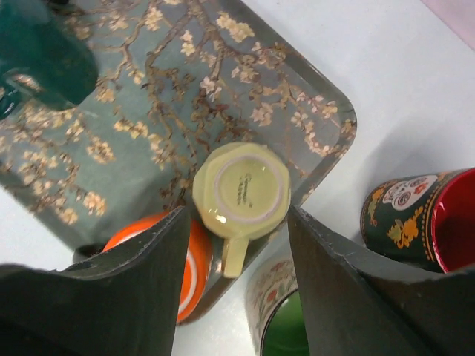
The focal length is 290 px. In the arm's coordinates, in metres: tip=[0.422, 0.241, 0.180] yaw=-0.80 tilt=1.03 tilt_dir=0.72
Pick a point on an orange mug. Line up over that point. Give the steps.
Orange mug: pixel (200, 248)
Going straight down, the gripper lands at: (233, 214)
Offset right in the picture: about -0.024 m
Offset up in the picture: about -0.027 m
Picture right, in the arm's axes = (cos(yaw), sin(yaw)) = (cos(-0.80), sin(-0.80)) = (0.697, -0.717)
Picture up, in the arm's axes = (-sin(yaw), cos(yaw)) = (0.717, 0.697)
Move = offset right * picture right + offset up * picture up = -0.024 * (0.697, -0.717) + (-0.027) * (0.717, 0.697) = (-0.036, -0.002) m
New position = tip + move = (0.422, 0.241) + (-0.036, -0.002) = (0.386, 0.239) m
Length of the move = sqrt((-0.036)^2 + (-0.002)^2) = 0.036 m
Lined up before the move (within 0.02 m)? 0.036 >= 0.02, so no
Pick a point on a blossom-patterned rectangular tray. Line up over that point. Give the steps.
Blossom-patterned rectangular tray: pixel (198, 77)
Going straight down, the gripper lands at: (233, 214)
Offset right in the picture: about -0.033 m
Offset up in the picture: about 0.150 m
Picture right, in the arm's axes = (cos(yaw), sin(yaw)) = (cos(-0.80), sin(-0.80)) = (0.697, -0.717)
Picture up, in the arm's axes = (-sin(yaw), cos(yaw)) = (0.717, 0.697)
Move = offset right * picture right + offset up * picture up = -0.033 * (0.697, -0.717) + 0.150 * (0.717, 0.697) = (0.085, 0.128) m
New position = tip + move = (0.422, 0.241) + (0.085, 0.128) = (0.507, 0.369) m
Length of the move = sqrt(0.085^2 + 0.128^2) = 0.154 m
Lined up before the move (within 0.02 m)? 0.154 >= 0.02, so no
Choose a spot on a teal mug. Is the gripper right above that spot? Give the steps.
Teal mug: pixel (47, 66)
Going straight down, the gripper lands at: (233, 214)
Offset right in the picture: about -0.153 m
Offset up in the picture: about 0.122 m
Picture right, in the arm's axes = (cos(yaw), sin(yaw)) = (cos(-0.80), sin(-0.80)) = (0.697, -0.717)
Picture up, in the arm's axes = (-sin(yaw), cos(yaw)) = (0.717, 0.697)
Move = offset right * picture right + offset up * picture up = -0.153 * (0.697, -0.717) + 0.122 * (0.717, 0.697) = (-0.019, 0.195) m
New position = tip + move = (0.422, 0.241) + (-0.019, 0.195) = (0.403, 0.436) m
Length of the move = sqrt((-0.019)^2 + 0.195^2) = 0.196 m
Lined up (within 0.02 m)? 0.196 >= 0.02, so no
